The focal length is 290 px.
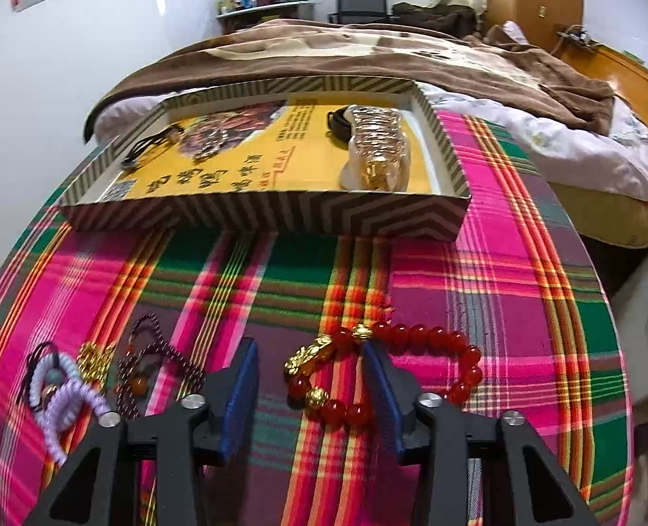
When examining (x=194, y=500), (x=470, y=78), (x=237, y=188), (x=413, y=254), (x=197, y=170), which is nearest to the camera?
(x=194, y=500)

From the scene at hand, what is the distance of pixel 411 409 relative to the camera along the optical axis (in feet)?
0.24

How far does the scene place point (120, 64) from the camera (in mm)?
1033

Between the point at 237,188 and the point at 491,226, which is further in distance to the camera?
the point at 237,188

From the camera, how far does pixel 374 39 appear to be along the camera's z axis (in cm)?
88.6

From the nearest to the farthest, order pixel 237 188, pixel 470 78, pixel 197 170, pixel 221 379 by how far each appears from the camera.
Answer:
pixel 221 379
pixel 237 188
pixel 197 170
pixel 470 78

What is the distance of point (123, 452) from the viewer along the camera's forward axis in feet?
0.17

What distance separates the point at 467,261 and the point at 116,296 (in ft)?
0.73

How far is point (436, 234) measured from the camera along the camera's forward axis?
163mm

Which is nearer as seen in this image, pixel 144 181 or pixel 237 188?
pixel 237 188

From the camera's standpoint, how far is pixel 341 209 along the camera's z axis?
0.506 feet

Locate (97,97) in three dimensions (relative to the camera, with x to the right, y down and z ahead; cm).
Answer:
(-115.6, -88.3, 97.5)

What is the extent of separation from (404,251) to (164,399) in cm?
15.2

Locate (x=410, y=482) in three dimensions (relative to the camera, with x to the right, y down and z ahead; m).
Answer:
(0.036, 0.088, 0.089)

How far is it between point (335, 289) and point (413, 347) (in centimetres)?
5.0

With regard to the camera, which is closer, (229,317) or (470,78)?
(229,317)

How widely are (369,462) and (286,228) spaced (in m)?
0.13

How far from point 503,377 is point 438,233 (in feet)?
0.29

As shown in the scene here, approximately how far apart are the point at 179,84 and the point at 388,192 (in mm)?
712

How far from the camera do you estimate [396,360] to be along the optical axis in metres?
0.12

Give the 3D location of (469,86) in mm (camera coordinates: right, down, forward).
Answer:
(371, -444, 565)

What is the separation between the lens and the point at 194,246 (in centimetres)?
17.6

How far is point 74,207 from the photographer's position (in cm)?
17.0
